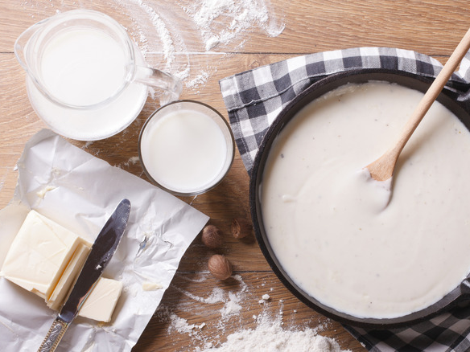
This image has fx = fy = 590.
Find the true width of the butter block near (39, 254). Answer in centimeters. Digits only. 7.5
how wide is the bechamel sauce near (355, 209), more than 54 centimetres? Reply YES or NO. NO
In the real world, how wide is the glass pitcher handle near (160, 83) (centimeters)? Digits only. 2.9
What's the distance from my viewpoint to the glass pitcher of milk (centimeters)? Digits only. 60.4
